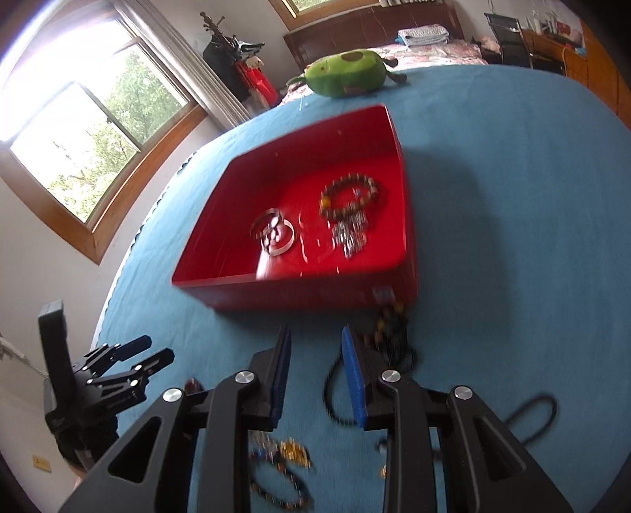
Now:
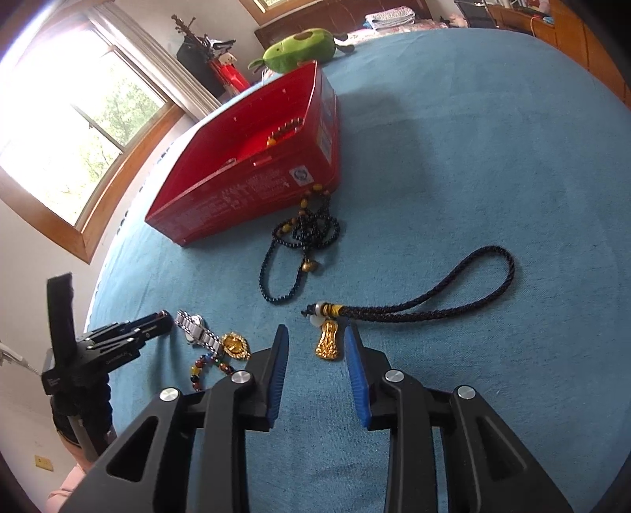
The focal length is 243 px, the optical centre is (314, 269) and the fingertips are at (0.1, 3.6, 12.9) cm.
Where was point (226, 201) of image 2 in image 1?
[283, 297]
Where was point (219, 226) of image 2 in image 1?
[268, 308]
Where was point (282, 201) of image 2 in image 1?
[351, 307]
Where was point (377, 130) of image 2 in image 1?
[457, 223]
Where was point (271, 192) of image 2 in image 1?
[342, 300]
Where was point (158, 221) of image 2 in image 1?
[187, 289]
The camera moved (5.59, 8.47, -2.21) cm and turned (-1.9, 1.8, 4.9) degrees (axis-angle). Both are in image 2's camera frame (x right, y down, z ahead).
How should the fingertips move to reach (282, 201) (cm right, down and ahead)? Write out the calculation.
Same point in image 1: (351, 307)
Lens distortion: small
Corrected for the turn = (351, 307) rotated by (1.9, -1.8, -4.9) degrees = (346, 296)
Disparity in y = 296 - 201 = 95 px
Pixels from centre = 296 - 269 = 27 px
Depth = (focal length * move down - pixels from centre * move ahead) / disparity = (243 * 8.47 - 27 * (-2.21)) / 95 = (2058.21 - (-59.67)) / 95 = 2117.88 / 95 = 22.3 cm
Right of the camera: about -3.1 cm
Down from the camera: about -6.5 cm
From the fingertips = (right, down, depth) - fingertips = (-3.1, -6.5, 22.3) - (0.1, 3.6, 12.9) = (-3.2, -10.1, 9.4) cm
Between the fingers? no
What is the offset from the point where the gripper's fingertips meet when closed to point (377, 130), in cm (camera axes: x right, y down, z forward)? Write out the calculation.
Same point in image 1: (457, 223)
Lens distortion: too large to triangulate
Depth: about 21.8 cm
Right of the camera: about 6.6 cm
Down from the camera: about -14.5 cm
From the fingertips = (right, down, depth) - fingertips = (6.6, -14.5, 21.8) - (0.1, 3.6, 12.9) = (6.5, -18.1, 8.9) cm
Between the fingers? no
